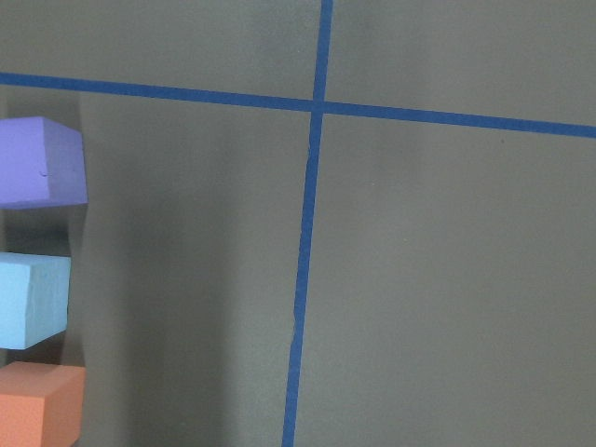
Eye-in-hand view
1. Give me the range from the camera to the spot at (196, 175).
Estimated at 14.5in.
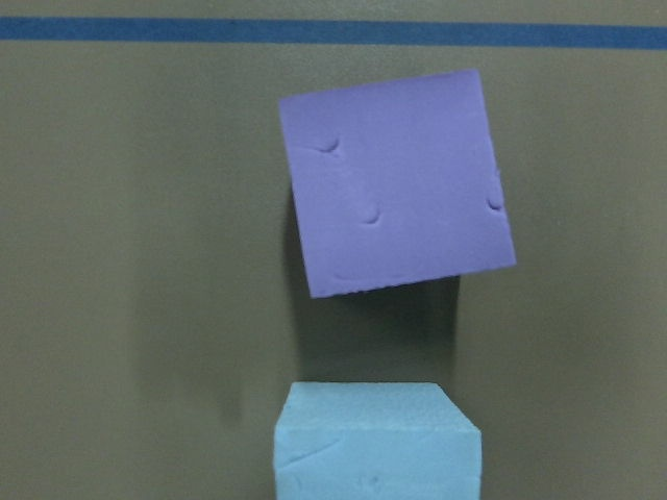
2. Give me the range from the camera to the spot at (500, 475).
Estimated at 7.8in.
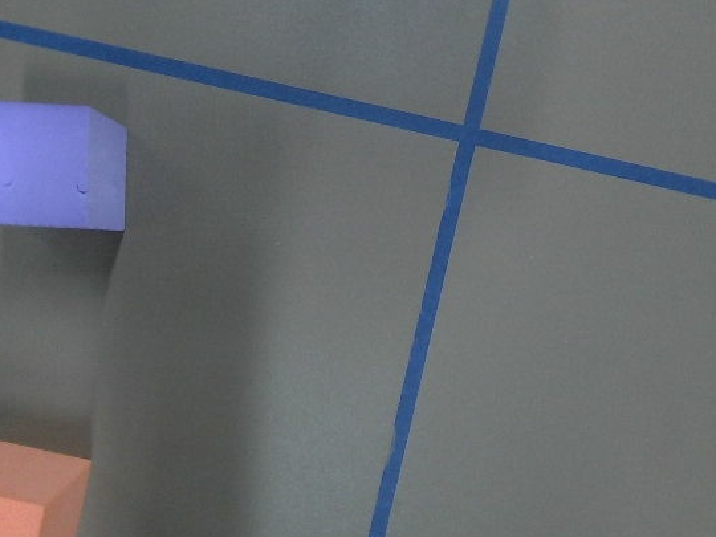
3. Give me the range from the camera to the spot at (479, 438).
Estimated at 14.8in.
